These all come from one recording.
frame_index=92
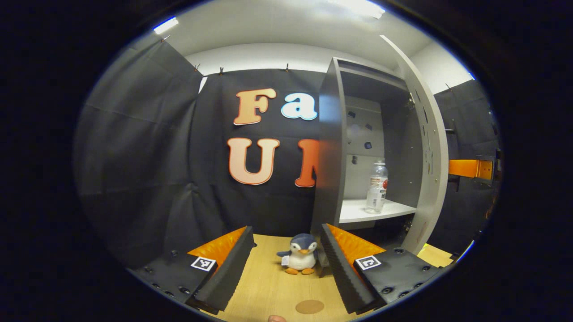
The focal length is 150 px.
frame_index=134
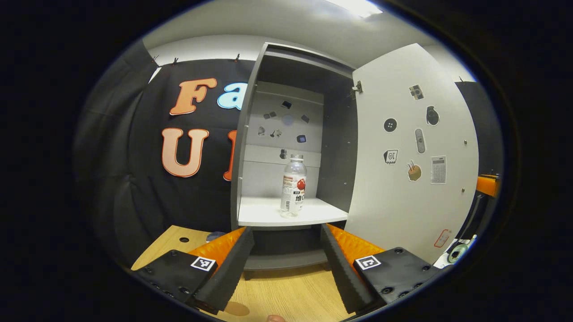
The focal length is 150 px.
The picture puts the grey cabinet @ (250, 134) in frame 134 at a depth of 0.606 m.
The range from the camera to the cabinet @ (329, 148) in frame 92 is 0.516 m.
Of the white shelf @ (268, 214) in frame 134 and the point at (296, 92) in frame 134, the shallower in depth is the white shelf @ (268, 214) in frame 134.
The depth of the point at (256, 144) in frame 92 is 0.864 m.
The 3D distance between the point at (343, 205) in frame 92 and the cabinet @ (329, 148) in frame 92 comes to 0.281 m.
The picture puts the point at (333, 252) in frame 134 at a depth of 0.094 m.
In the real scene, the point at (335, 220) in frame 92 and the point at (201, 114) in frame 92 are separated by 0.943 m, point to point.
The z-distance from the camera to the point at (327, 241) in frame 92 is 0.114 m.
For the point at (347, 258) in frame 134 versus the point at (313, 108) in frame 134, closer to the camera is the point at (347, 258) in frame 134.
